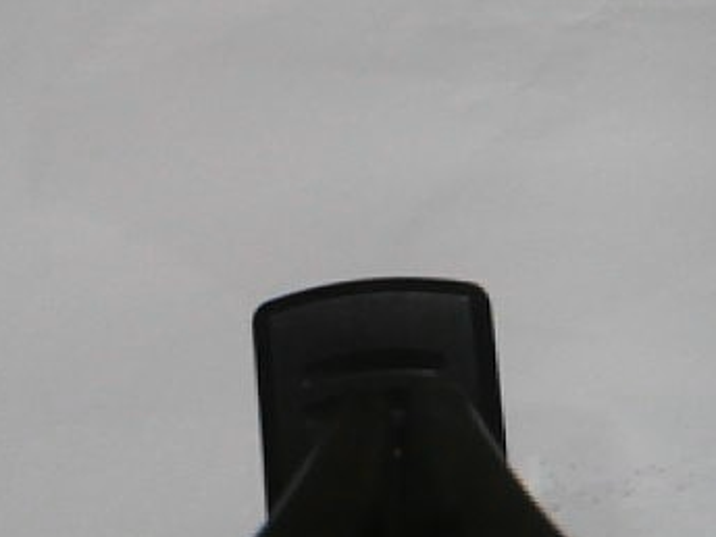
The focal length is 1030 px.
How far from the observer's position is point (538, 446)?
21.8cm

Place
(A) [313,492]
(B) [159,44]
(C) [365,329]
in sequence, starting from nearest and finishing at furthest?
(A) [313,492], (C) [365,329], (B) [159,44]

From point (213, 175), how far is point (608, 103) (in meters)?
0.100

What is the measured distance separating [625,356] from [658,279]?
1.9 cm

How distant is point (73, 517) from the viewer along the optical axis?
0.235m

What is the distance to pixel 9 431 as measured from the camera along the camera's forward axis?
0.245 meters

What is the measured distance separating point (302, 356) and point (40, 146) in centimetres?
15.6

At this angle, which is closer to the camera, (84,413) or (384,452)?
(384,452)

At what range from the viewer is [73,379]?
24.7 cm

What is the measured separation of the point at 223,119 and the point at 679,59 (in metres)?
0.117

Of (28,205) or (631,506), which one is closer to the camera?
(631,506)

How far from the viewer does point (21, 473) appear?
24.1 cm

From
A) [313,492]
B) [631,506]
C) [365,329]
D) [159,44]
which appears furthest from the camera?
[159,44]

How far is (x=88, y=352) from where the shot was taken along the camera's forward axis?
24.9cm

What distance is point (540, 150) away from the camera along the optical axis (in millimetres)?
245

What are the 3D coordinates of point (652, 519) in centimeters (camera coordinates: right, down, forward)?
(5.9, 5.0, 20.8)

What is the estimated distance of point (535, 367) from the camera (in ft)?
0.737

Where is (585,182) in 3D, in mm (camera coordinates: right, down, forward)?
(53, -20, 239)

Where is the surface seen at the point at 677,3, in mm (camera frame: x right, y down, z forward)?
(81, -67, 254)

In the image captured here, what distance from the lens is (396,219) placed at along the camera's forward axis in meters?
0.246

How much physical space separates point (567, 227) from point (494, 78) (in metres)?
0.046

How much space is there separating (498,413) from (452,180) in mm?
102

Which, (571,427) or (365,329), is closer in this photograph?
(365,329)
